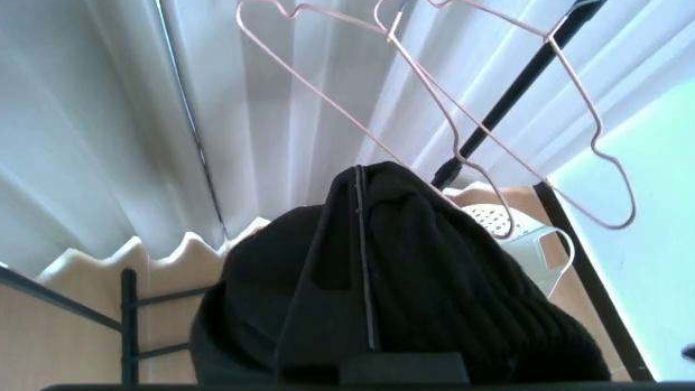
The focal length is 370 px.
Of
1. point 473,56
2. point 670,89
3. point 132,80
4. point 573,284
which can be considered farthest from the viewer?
point 573,284

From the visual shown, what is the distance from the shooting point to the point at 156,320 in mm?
1183

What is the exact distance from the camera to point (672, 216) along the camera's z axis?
1.201 m

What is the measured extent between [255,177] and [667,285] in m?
1.405

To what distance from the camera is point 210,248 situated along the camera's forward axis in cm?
132.7

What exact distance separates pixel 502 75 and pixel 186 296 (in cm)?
116.4

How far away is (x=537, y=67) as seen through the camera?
432mm

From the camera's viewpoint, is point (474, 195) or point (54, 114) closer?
point (54, 114)

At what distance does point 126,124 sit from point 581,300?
1.694 m

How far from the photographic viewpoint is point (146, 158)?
0.853 metres

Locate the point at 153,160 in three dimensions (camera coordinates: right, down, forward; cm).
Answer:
(-46.5, -8.3, 87.7)

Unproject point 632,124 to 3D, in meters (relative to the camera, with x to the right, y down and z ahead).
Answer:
(0.996, -0.247, 1.280)

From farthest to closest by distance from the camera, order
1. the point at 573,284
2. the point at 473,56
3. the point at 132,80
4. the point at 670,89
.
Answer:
the point at 573,284
the point at 670,89
the point at 473,56
the point at 132,80

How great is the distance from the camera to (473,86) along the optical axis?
0.913 metres

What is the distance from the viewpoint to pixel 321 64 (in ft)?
2.452

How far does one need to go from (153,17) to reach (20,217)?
78.9cm

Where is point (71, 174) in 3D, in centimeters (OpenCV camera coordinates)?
(-62.3, -4.8, 82.2)

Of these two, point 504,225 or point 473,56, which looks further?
point 504,225

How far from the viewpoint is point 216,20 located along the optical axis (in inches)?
22.27

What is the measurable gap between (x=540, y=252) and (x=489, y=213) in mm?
212

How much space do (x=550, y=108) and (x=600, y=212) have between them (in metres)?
0.594

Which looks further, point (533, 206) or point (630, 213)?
point (533, 206)

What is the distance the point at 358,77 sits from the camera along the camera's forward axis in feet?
2.655
